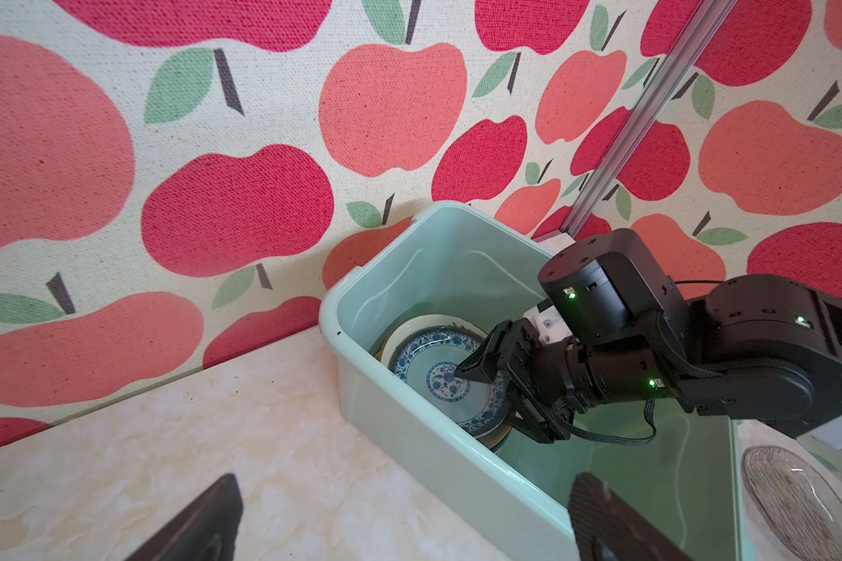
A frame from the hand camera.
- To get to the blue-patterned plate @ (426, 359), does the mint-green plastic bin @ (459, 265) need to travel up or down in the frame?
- down
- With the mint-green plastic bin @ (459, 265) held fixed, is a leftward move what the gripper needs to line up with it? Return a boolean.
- false
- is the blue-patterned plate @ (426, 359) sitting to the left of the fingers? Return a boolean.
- false
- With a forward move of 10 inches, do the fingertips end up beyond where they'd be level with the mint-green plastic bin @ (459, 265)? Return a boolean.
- false
